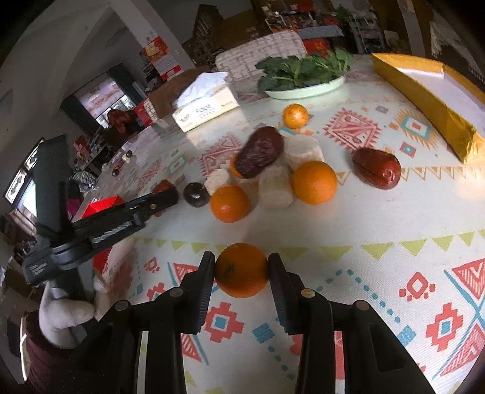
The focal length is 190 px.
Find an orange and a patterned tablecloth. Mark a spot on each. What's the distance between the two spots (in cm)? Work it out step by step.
Orange: pixel (241, 270), depth ≈ 10.1 cm
Patterned tablecloth: pixel (378, 218), depth ≈ 10.9 cm
Gap in the image plane ≈ 10.5 cm
Depth gap = 10.9 − 10.1 = 0.8 cm
Total distance = √(gap in the image plane² + depth gap²) = √(10.5² + 0.8²) = 10.5 cm
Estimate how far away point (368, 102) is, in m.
0.184
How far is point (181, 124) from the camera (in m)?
0.362
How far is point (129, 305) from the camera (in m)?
0.062
